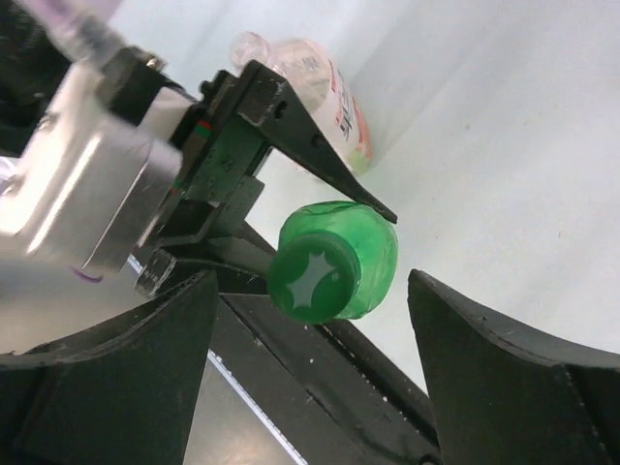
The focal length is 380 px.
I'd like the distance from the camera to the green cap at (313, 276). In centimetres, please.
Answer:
12.4 cm
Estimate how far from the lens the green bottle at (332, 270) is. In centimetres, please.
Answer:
12.4 cm
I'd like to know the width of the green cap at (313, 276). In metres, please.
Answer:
0.029 m
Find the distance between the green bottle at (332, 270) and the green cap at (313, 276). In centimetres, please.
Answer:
0.7 cm
